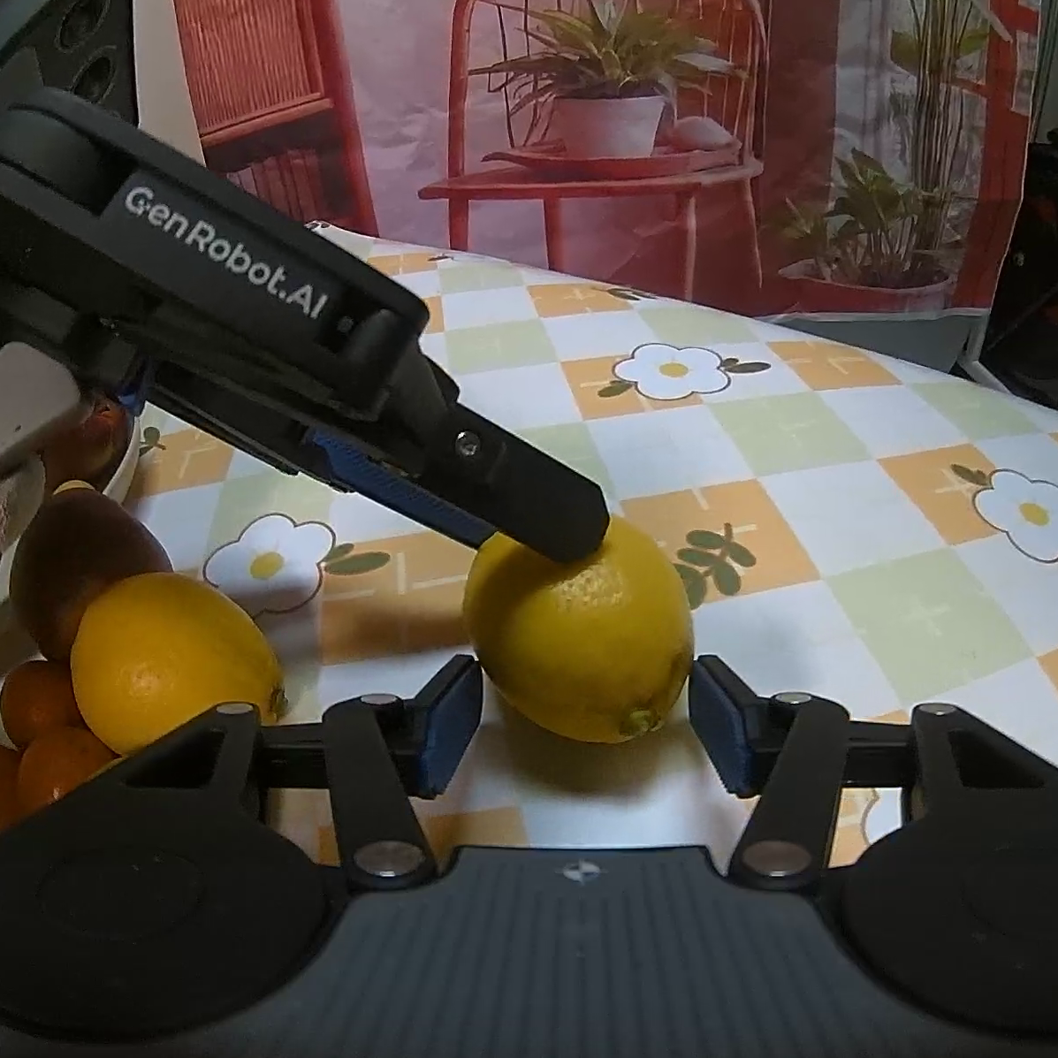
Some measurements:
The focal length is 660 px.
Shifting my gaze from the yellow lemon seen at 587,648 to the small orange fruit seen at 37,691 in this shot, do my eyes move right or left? left
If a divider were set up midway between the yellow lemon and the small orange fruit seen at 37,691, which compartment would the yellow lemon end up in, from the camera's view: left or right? right
